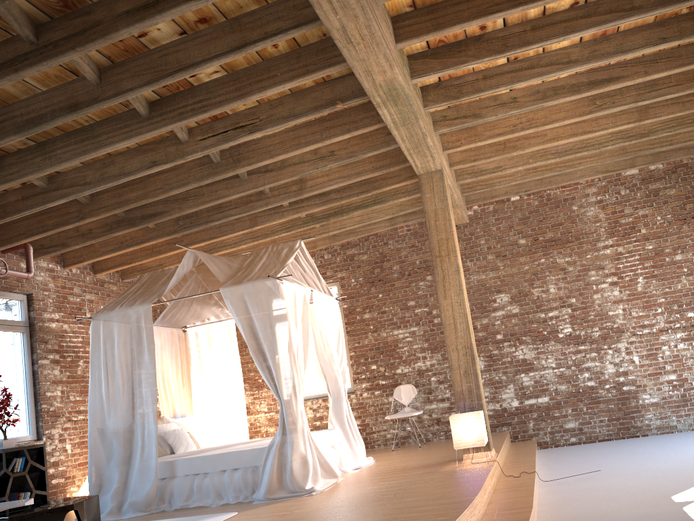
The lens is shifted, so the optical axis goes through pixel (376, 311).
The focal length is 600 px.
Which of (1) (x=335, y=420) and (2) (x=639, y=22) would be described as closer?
(2) (x=639, y=22)

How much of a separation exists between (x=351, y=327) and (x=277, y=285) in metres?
3.56

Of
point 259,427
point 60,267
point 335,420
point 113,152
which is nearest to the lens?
point 113,152

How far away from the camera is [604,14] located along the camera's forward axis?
15.5 ft

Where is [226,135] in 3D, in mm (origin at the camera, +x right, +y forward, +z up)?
(-1393, 5496, 1625)

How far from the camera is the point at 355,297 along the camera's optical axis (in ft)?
30.9

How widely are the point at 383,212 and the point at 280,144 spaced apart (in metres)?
2.95

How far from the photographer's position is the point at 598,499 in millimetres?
4932

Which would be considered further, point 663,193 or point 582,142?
point 663,193

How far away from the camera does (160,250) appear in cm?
830

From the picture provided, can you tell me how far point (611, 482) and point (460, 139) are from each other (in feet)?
12.9

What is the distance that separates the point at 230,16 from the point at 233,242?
15.5ft

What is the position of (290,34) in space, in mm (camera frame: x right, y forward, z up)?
(-605, 4130, 1919)

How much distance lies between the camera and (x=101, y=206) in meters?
6.50

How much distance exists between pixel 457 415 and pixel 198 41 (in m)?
3.97

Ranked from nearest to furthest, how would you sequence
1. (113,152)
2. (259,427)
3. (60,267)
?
(113,152) → (60,267) → (259,427)

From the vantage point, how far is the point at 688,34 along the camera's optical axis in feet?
16.7

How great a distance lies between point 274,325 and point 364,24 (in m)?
3.03

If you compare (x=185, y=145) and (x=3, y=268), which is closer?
(x=185, y=145)

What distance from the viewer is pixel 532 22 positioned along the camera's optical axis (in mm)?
4853

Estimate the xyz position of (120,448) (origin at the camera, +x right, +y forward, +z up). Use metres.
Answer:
(-2.62, 6.14, -1.40)

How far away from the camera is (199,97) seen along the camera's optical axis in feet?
16.2

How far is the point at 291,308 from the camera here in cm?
618
